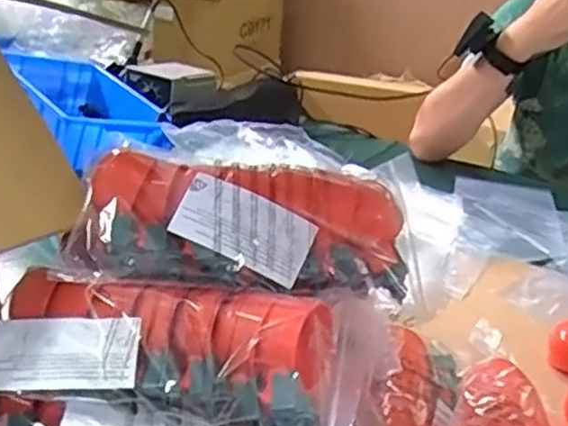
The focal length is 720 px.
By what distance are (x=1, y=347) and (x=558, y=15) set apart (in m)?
0.89

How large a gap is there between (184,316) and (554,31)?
2.656ft

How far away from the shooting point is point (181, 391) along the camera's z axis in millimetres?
458

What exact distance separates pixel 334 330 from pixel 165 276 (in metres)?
0.12

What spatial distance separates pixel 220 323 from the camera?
0.48 meters

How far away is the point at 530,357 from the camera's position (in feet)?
2.53

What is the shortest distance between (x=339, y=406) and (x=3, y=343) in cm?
22.7

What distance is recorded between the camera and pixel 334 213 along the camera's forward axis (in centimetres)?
53.1

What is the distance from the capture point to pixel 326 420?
0.43 meters

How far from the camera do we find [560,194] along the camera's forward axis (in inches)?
46.29

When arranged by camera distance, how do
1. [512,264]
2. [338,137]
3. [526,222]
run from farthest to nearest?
[338,137] → [526,222] → [512,264]

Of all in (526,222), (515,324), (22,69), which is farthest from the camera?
(22,69)

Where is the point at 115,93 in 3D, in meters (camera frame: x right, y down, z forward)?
(-0.303, -0.215, 1.291)

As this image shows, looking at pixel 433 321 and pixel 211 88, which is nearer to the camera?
pixel 433 321

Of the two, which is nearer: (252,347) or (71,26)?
(252,347)

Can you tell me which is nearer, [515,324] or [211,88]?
[515,324]

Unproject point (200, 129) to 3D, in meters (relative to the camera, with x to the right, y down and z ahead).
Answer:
(-0.114, -0.114, 0.980)

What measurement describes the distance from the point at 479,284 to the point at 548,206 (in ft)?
0.96

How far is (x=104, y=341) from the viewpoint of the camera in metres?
0.47

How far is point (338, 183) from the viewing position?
54.3 cm

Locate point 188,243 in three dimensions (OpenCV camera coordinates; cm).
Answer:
(-6.7, 2.2, 50.8)

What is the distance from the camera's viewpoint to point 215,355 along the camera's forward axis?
46.0cm

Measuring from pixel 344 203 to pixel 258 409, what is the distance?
164 millimetres
